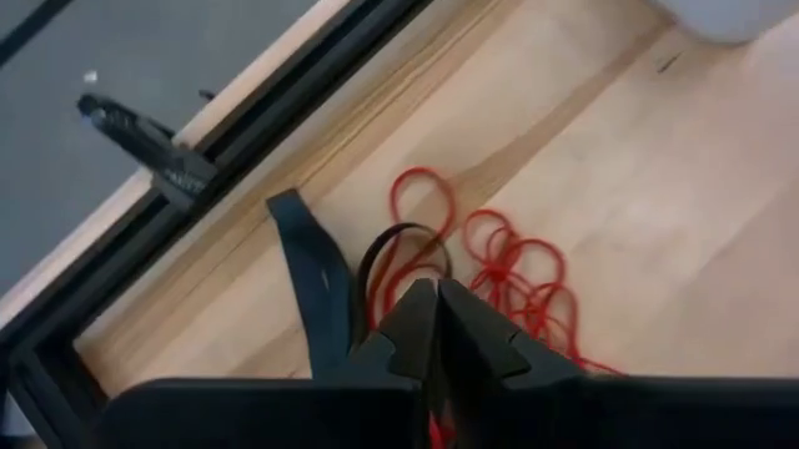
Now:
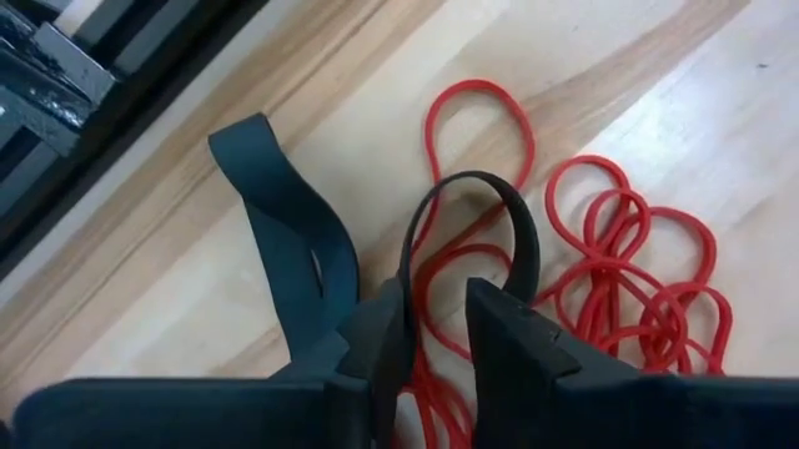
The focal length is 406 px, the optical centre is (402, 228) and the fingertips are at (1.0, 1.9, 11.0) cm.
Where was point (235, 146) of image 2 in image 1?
[281, 206]
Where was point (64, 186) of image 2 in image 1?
[170, 234]
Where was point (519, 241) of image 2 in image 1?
[447, 261]
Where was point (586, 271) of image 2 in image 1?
[488, 277]
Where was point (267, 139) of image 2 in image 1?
[299, 203]
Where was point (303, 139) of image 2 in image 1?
[319, 203]
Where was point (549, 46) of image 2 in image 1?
[462, 147]
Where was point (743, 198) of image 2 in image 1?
[579, 232]
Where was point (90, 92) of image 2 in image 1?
[202, 176]
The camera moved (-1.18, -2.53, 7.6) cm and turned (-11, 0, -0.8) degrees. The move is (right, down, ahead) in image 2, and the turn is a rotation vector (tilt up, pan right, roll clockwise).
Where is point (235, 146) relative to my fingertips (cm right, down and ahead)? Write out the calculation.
In image 1: (281, 206)
Lens distortion: small
Corrected for the turn = (281, 206) rotated by (11, 0, 0.8) degrees = (278, 124)
Parallax in x = 278 - 235 = 43 px
Pixels from centre = 278 - 402 = -124 px
Depth = (focal length × move right - pixels from centre × move ahead) / parallax = (406 × (-1.18) - (-124) × 7.6) / 43 = (-479.08 - (-942.4)) / 43 = 463.32 / 43 = 10.8 cm
Right of the camera = (x - centre x) × depth / focal length = (235 - 402) × 10.8 / 406 = -4.4 cm
Down from the camera = (y - centre y) × depth / focal length = (146 - 228) × 10.8 / 406 = -2.2 cm
Offset = (right, down, depth) - fingertips = (-4.4, -2.2, 10.8) - (1.0, 1.9, 11.0) = (-5.4, -4.1, -0.2) cm
If I closed now, would that point be between the fingertips? no
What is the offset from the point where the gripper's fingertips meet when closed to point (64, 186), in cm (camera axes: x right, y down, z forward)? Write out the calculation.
In image 1: (170, 234)
Lens distortion: small
Corrected for the turn = (170, 234) rotated by (11, 0, 0.8) degrees = (167, 152)
Parallax in x = 167 - 64 = 103 px
Pixels from centre = 167 - 402 = -235 px
Depth = (focal length × move right - pixels from centre × move ahead) / parallax = (406 × (-1.18) - (-235) × 7.6) / 103 = (-479.08 - (-1786)) / 103 = 1306.92 / 103 = 12.7 cm
Right of the camera = (x - centre x) × depth / focal length = (64 - 402) × 12.7 / 406 = -10.6 cm
Down from the camera = (y - centre y) × depth / focal length = (186 - 228) × 12.7 / 406 = -1.3 cm
Offset = (right, down, depth) - fingertips = (-10.6, -1.3, 12.7) - (1.0, 1.9, 11.0) = (-11.6, -3.2, 1.7) cm
If I closed now, would that point be between the fingertips? no
